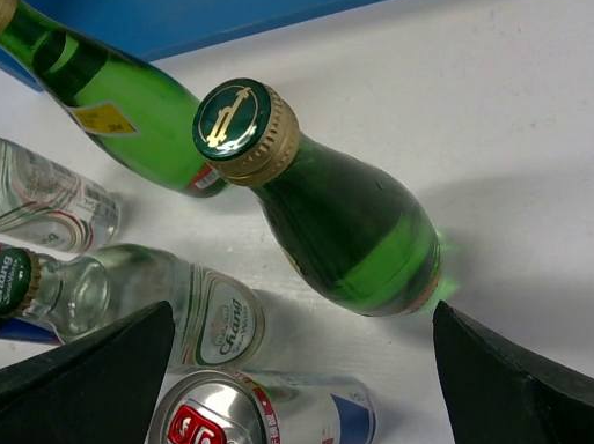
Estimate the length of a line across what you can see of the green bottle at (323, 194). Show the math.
Actual span ~ 4.2 cm
Endpoints: (278, 240), (358, 160)
Span in the image = sqrt((358 - 278)**2 + (240 - 160)**2) = 113 px
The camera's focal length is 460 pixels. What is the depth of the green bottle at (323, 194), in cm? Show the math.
Depth = focal length * actual span / span in the image = 460 * 4.2 / 113 = 17.1 cm
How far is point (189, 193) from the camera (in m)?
0.349
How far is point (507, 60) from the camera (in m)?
0.292
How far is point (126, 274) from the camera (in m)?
0.208
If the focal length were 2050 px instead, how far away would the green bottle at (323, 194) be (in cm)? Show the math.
Depth = focal length * actual span / span in the image = 2050 * 4.2 / 113 = 76.2 cm
